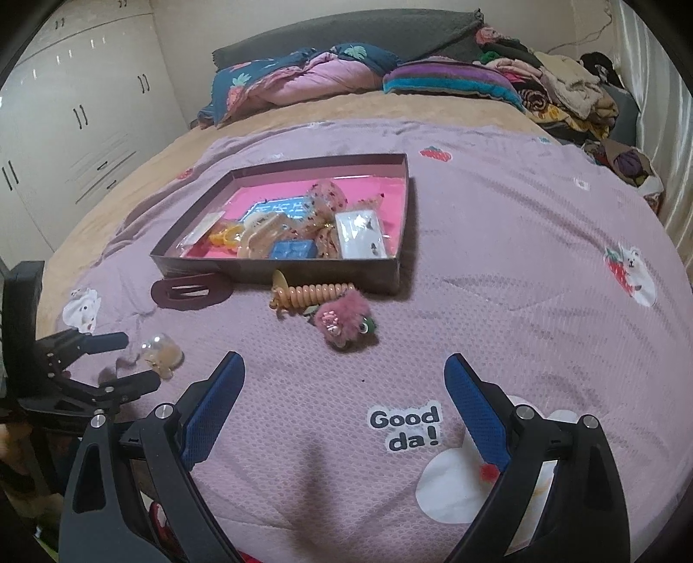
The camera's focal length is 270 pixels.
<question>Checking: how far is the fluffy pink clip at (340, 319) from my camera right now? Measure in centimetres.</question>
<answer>18.4 centimetres</answer>
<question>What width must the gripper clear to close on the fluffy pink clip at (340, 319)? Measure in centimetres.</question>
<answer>3.9 centimetres</answer>
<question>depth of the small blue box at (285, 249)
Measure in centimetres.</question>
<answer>24.5 centimetres</answer>
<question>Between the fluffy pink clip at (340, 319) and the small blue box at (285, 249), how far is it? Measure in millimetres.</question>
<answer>99 millimetres</answer>
